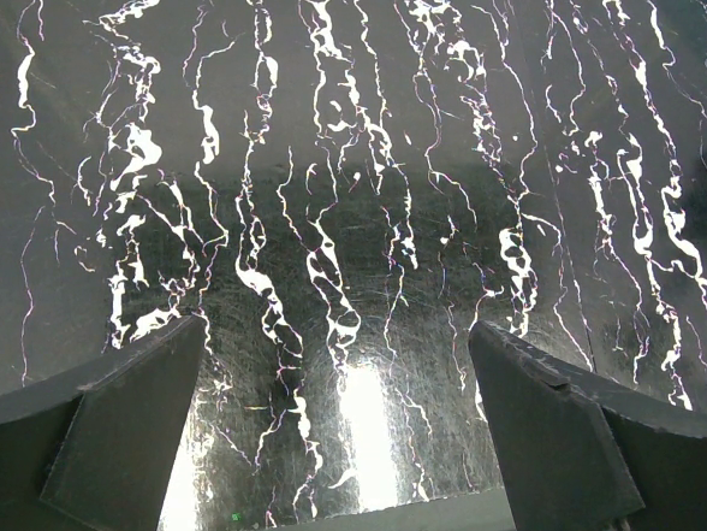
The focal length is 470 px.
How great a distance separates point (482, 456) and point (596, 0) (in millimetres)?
470

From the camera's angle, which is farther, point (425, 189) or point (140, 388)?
point (425, 189)

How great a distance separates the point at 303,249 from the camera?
37.0 centimetres

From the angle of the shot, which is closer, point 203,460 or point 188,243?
point 203,460

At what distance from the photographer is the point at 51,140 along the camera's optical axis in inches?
14.08

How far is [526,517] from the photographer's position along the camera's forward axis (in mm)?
108

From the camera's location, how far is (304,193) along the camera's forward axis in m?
0.383

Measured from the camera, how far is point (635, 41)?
487mm

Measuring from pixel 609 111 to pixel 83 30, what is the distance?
481 millimetres

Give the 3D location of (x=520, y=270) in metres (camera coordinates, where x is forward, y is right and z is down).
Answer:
(0.398, 0.140, 0.004)

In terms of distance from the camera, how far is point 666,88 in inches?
18.81

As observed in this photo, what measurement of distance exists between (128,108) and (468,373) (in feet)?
1.132

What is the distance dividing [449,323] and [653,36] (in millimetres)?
388

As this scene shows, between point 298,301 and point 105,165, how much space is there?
18.5 centimetres

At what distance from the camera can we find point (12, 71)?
1.201ft

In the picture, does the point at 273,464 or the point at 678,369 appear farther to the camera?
the point at 678,369

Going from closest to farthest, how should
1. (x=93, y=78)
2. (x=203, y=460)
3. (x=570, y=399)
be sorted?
1. (x=570, y=399)
2. (x=203, y=460)
3. (x=93, y=78)

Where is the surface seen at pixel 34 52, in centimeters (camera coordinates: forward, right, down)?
(37.3, -25.9, -17.3)

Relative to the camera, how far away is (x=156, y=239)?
0.352m

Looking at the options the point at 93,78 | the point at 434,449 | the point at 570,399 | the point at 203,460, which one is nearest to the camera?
the point at 570,399

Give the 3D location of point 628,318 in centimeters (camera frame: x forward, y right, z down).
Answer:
(40.4, 23.6, 4.6)

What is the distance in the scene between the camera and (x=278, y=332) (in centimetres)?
35.0

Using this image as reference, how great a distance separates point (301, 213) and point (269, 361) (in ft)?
0.390
